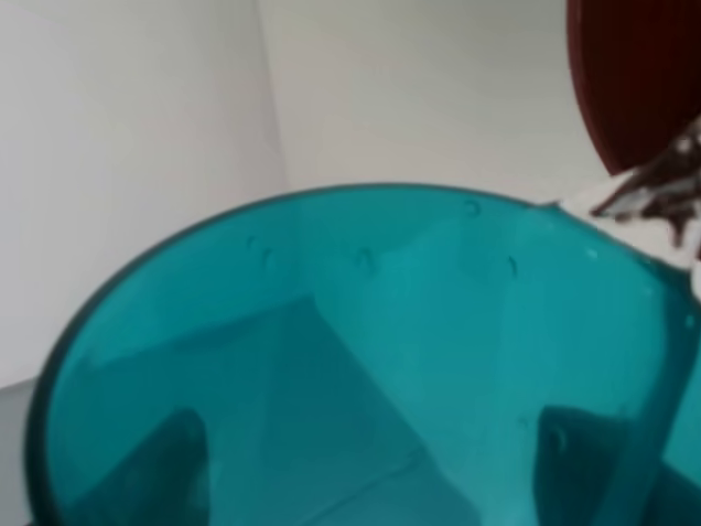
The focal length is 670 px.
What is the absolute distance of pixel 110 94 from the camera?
551mm

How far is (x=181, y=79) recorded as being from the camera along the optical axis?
57.9 cm

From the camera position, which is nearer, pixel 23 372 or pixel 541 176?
pixel 541 176

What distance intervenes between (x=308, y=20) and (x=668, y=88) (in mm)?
367

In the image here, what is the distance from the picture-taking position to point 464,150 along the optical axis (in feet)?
1.14

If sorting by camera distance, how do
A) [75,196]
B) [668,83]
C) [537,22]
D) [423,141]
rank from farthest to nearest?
[75,196] > [423,141] > [537,22] > [668,83]

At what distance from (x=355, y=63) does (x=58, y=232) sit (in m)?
0.31

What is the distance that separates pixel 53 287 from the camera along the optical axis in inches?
23.82

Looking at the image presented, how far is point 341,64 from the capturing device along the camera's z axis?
1.499ft

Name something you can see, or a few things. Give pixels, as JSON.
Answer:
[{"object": "teal cup", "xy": [363, 362]}]

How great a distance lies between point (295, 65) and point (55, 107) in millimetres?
192

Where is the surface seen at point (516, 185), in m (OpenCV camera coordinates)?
(0.079, -0.037, 0.317)

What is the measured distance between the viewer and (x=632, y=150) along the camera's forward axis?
0.517 feet

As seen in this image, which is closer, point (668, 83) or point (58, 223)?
point (668, 83)

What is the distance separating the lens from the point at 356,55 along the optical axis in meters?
0.43

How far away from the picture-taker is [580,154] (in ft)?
0.89

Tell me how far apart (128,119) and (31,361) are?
9.51 inches

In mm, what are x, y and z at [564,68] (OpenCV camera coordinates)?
(84, -76, 263)
